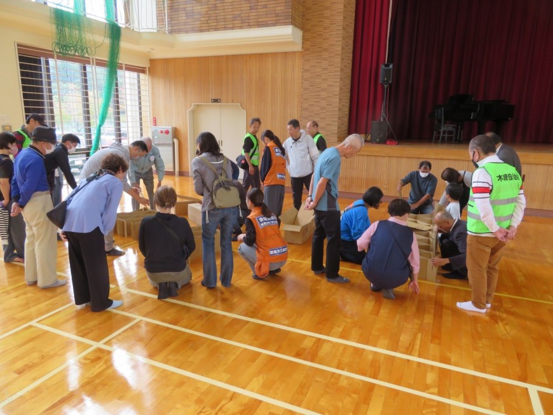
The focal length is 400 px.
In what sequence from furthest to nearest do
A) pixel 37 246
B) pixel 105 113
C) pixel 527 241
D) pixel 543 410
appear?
pixel 105 113 → pixel 527 241 → pixel 37 246 → pixel 543 410

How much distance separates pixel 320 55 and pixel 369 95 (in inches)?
60.5

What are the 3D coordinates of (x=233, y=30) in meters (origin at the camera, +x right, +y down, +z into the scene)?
(-0.98, -4.02, 8.99)

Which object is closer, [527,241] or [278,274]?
[278,274]

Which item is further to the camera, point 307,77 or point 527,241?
point 307,77

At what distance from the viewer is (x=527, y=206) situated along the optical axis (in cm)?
761

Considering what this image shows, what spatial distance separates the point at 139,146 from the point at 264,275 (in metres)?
2.32

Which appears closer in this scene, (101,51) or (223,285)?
(223,285)

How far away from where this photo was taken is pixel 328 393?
100 inches

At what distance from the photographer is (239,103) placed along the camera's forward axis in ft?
33.2

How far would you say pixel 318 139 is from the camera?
21.8ft

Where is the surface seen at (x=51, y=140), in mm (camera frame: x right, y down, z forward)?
(-2148, -636, 3771)

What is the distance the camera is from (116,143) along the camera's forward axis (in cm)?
498

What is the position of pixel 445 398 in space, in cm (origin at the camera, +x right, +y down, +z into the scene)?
(107, 121, 251)

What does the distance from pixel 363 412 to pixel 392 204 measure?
6.21 feet

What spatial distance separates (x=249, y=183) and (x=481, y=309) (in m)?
3.79

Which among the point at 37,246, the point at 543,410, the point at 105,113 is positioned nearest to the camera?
the point at 543,410

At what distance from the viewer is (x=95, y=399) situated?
2443 mm

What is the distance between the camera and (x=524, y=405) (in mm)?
2463

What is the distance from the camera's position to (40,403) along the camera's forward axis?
7.89 feet

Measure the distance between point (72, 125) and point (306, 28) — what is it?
5.76 metres

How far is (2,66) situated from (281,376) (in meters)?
7.91

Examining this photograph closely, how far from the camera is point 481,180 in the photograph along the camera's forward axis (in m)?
3.19
